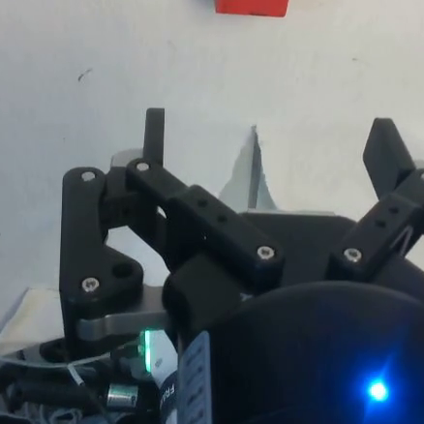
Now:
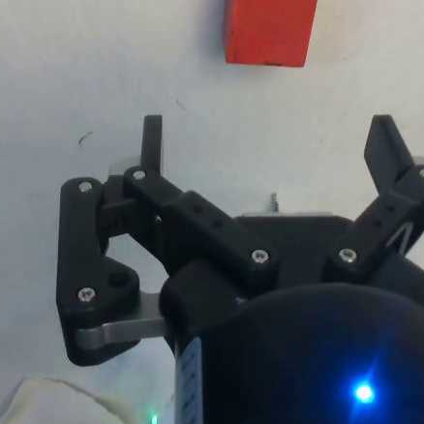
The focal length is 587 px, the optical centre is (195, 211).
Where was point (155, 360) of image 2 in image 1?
[145, 272]
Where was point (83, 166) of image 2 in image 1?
[82, 102]
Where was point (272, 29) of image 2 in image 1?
out of view
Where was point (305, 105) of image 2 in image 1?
[284, 47]
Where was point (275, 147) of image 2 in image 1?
[256, 85]
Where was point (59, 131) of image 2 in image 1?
[60, 69]
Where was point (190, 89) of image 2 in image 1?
[181, 32]
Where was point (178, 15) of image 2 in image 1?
out of view
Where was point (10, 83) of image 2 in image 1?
[14, 25]
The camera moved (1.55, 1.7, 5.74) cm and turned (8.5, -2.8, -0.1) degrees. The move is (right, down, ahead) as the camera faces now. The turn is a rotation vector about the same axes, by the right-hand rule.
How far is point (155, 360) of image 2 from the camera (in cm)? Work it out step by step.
Match in image 1: (145, 272)
Lens distortion: small
Without the rotation = (145, 272) rotated by (-8.5, 2.8, 0.1) degrees = (173, 362)
Disparity in x = 173 - 155 = 18 px
Pixels from centre = 173 - 195 = -22 px
Depth = (focal length * move right - pixels from centre * move ahead) / disparity = (587 * 1.55 - (-22) * 5.74) / 18 = (909.85 - (-126.28)) / 18 = 1036.13 / 18 = 57.6 cm
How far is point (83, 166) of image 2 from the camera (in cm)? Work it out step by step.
Match in image 1: (82, 102)
Lens distortion: small
Without the rotation = (82, 102) rotated by (-8.5, 2.8, 0.1) degrees = (113, 191)
Disparity in x = 113 - 83 = 30 px
Pixels from centre = 113 - 195 = -82 px
Depth = (focal length * move right - pixels from centre * move ahead) / disparity = (587 * 1.55 - (-82) * 5.74) / 30 = (909.85 - (-470.68)) / 30 = 1380.53 / 30 = 46.0 cm
